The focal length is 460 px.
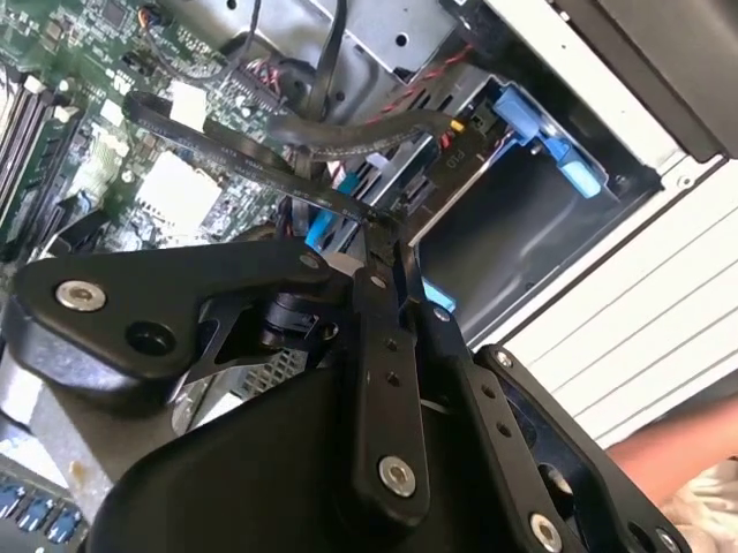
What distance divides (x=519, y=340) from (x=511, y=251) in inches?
7.75

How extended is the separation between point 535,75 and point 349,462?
139 millimetres

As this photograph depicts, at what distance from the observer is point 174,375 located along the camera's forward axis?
2.60 inches

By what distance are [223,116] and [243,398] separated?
17.9 cm

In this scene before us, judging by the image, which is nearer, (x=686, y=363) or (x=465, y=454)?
(x=465, y=454)

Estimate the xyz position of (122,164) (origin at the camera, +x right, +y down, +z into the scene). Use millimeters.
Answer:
(-166, -76, 306)

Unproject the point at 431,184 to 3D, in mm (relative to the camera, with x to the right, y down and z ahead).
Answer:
(24, -34, 170)

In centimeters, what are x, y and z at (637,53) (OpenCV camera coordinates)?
(7.8, -6.4, 13.0)

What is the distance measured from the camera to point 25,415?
2.69 inches

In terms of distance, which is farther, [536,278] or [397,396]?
[536,278]

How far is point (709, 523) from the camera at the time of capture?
0.589 m

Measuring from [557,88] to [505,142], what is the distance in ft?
0.077

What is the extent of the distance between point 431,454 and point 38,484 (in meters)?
0.351

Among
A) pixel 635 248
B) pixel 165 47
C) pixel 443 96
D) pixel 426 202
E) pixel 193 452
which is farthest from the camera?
pixel 635 248

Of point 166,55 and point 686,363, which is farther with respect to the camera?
point 686,363

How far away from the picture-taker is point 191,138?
0.146 m

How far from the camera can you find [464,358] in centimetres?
10.2

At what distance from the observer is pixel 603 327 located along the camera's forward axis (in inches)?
14.87

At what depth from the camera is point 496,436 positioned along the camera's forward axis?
0.260ft

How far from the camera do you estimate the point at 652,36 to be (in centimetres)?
12.7

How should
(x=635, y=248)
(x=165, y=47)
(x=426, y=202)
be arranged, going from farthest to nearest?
(x=635, y=248)
(x=165, y=47)
(x=426, y=202)

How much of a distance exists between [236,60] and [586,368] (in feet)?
1.202

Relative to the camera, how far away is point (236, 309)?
0.093 m
